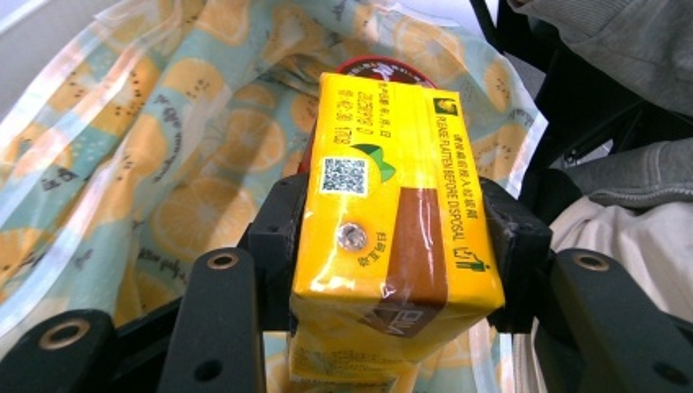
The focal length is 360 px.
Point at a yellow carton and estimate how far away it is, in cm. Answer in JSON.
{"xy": [397, 282], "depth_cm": 6.5}
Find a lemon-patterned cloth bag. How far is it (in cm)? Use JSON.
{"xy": [154, 126], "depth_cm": 12.6}
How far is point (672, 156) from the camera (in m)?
0.292
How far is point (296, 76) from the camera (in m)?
0.246
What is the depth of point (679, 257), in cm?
21.3
